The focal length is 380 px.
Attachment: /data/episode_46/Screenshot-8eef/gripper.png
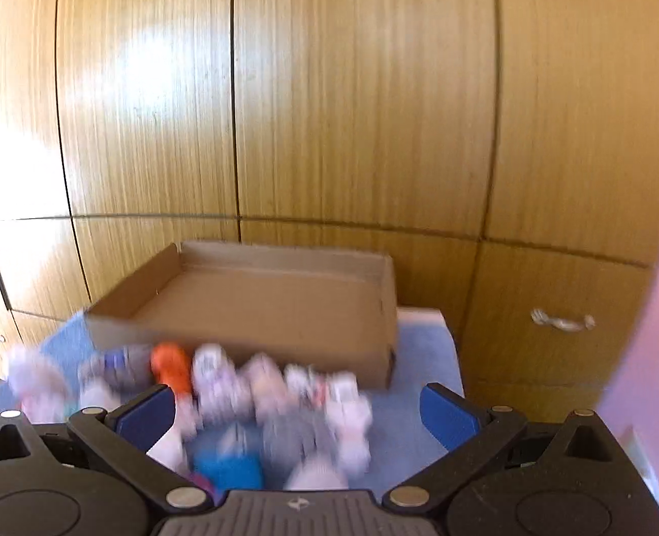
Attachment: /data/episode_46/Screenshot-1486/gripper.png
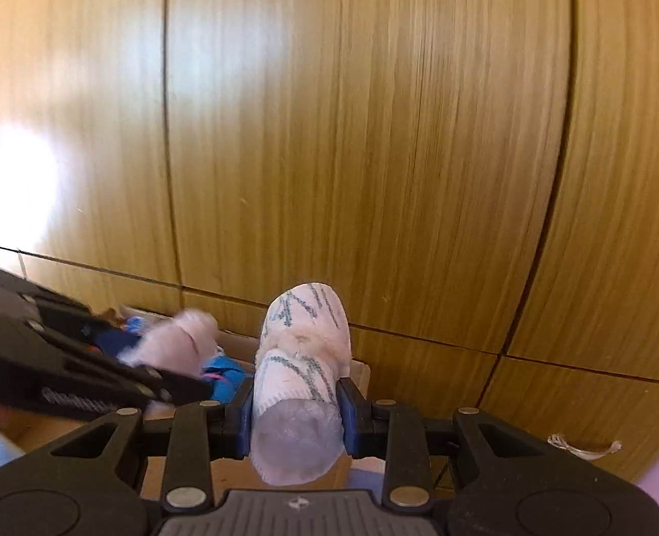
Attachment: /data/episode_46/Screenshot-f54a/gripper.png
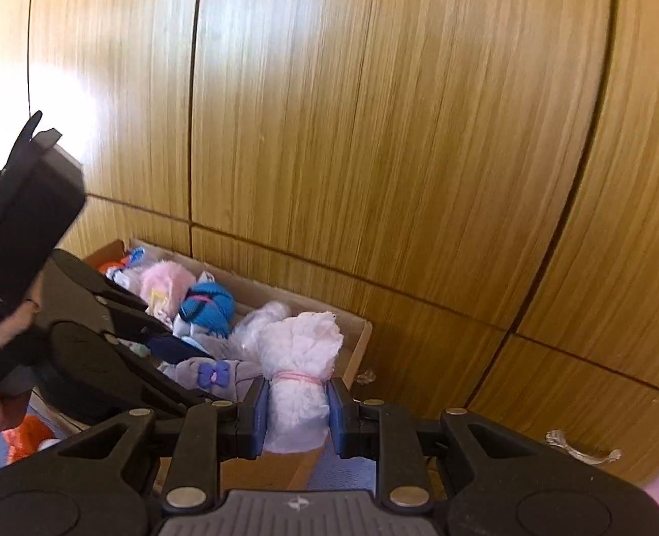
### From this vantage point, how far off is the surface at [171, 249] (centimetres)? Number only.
40.1

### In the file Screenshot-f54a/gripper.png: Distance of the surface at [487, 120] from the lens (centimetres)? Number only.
23.5

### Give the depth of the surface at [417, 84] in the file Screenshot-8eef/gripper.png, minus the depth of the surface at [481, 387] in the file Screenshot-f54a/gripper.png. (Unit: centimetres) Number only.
7.8

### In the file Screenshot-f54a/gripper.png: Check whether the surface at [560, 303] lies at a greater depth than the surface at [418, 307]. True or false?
False

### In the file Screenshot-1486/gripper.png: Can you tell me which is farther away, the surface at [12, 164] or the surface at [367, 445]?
surface at [12, 164]

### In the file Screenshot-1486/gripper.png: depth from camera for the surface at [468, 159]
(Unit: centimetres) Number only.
25.5

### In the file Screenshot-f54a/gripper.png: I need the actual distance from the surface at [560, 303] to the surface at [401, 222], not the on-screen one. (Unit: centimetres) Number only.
14.7

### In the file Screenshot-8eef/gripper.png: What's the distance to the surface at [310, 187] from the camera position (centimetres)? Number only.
48.3

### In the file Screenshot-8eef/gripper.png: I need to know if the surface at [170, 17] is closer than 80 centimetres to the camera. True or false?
True

